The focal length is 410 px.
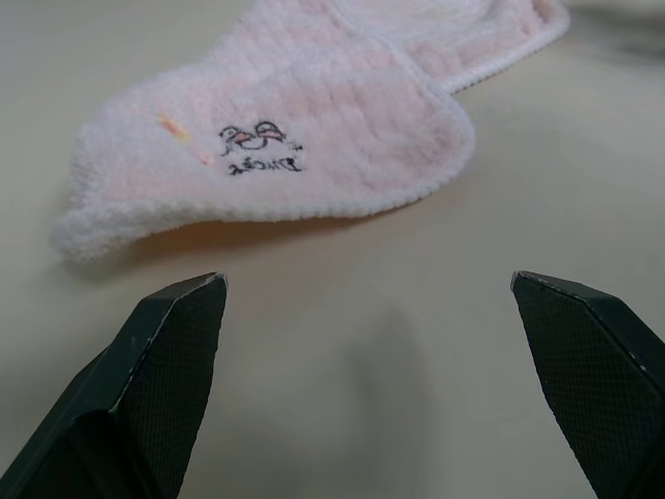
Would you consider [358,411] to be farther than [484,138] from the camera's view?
No

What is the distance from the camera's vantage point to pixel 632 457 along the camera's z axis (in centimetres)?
6.1

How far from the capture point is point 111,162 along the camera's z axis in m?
0.151

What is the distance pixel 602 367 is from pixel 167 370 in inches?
2.84

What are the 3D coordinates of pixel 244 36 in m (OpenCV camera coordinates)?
(-0.060, -0.147, 0.280)

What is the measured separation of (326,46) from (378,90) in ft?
0.214

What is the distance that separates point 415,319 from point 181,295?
3.52 inches

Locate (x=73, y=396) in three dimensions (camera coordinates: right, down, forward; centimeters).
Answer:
(-3.7, 2.1, 5.8)

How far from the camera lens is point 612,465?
0.214 ft

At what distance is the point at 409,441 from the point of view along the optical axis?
11.6 cm

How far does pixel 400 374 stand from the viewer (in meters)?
0.130

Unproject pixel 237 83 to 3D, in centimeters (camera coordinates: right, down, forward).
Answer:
(-5.3, -9.3, 22.7)

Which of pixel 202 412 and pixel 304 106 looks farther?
pixel 304 106

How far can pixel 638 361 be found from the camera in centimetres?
6.0

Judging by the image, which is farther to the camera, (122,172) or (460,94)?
(460,94)

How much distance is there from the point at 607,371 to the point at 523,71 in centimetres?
25.0

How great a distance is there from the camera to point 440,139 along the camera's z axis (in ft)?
0.686

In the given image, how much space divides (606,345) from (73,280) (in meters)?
0.157

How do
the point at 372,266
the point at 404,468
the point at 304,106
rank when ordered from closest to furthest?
the point at 404,468
the point at 372,266
the point at 304,106

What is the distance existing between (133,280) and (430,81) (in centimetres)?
19.5

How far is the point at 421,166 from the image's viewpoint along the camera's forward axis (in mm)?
195

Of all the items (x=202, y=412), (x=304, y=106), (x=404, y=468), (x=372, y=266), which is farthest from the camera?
(x=304, y=106)

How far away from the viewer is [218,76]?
0.744ft
